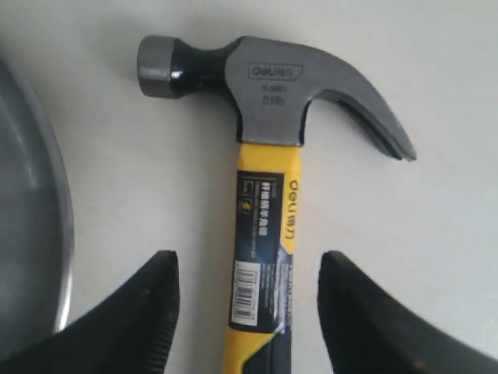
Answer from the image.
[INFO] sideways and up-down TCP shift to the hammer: Right: 0 inches / up: 2 inches.
